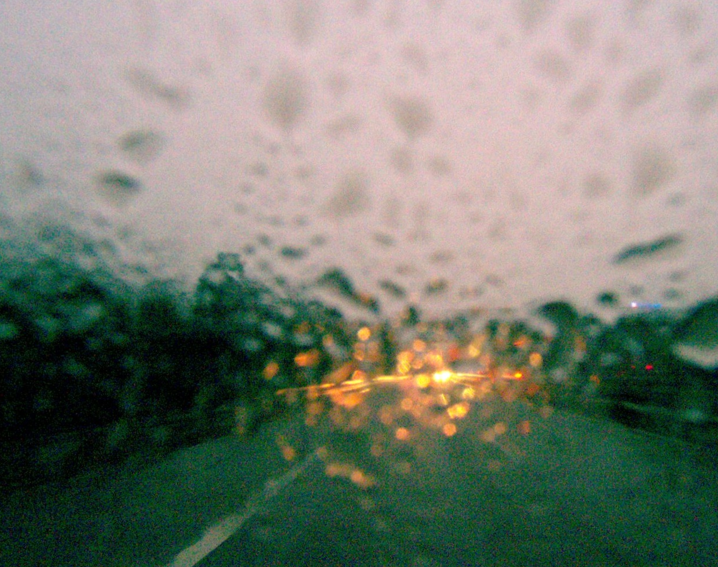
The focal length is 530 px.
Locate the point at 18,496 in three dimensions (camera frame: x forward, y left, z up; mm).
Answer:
(9059, 5694, -3608)

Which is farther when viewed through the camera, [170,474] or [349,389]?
[349,389]

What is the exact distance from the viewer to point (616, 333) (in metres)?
53.0

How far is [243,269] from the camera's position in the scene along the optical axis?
81.4m

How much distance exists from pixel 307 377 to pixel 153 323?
37.1 metres

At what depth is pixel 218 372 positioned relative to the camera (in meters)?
36.0

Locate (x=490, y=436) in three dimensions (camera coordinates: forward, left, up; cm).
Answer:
(1231, -323, -369)

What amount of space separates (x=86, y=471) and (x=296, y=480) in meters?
5.13

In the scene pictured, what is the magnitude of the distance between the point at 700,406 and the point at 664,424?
212 cm

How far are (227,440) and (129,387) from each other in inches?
784

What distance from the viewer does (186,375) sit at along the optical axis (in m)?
33.1

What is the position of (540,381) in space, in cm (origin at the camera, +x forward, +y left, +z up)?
(2732, -979, -519)

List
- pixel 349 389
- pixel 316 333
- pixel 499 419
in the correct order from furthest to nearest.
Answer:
pixel 316 333, pixel 349 389, pixel 499 419

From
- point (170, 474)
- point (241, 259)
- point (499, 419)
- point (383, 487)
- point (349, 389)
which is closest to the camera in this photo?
point (383, 487)

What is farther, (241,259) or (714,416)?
(241,259)

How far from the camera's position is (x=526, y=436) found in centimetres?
1187

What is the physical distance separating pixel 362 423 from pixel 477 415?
417cm

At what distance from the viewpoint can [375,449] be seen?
11.4m

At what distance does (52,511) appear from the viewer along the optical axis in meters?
7.54

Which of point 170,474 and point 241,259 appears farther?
point 241,259

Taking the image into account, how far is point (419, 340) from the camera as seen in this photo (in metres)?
55.8

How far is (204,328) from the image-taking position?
50.9 metres

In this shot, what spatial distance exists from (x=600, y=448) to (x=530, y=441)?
1428 mm
